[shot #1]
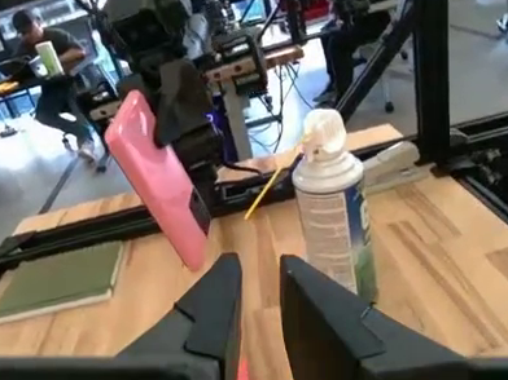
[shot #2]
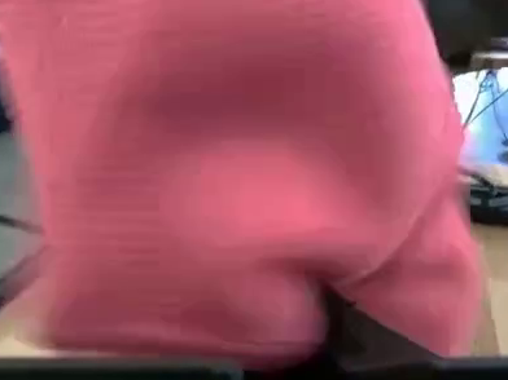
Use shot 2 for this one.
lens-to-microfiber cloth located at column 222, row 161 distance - 69 mm
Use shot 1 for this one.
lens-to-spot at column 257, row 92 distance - 393 mm
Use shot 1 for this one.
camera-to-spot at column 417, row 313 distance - 430 mm
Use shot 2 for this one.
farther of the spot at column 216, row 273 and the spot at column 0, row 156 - The spot at column 0, row 156
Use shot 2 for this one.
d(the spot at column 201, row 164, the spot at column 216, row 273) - 18 mm
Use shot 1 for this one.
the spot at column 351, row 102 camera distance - 609 mm
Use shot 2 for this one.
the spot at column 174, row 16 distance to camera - 64 mm
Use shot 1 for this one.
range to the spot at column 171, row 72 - 356 mm
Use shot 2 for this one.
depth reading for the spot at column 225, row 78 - 67 mm
